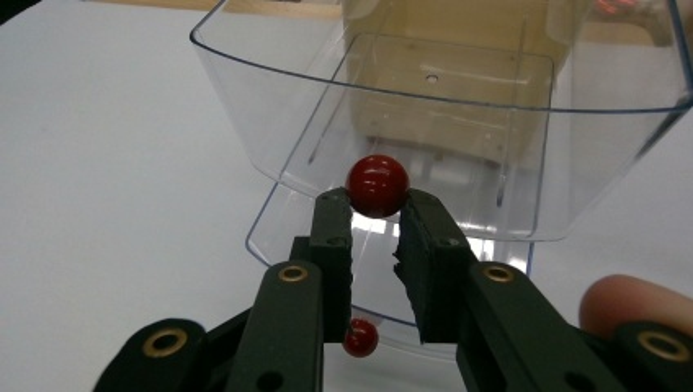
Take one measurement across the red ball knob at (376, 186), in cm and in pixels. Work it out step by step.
Physical size: about 1.9 cm
Edge pixels: (376, 155), (376, 218)
Size in pixels = 218 - 155 = 63 px
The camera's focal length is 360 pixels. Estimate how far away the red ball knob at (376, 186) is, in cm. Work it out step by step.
Distance = focal length * physical size / size in pixels = 360 * 1.9 / 63 = 10.9 cm
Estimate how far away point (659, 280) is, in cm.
20.0
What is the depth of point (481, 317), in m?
0.065
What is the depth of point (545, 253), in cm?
21.6
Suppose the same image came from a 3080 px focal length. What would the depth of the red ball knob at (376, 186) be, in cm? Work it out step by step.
Distance = focal length * physical size / size in pixels = 3080 * 1.9 / 63 = 92.9 cm
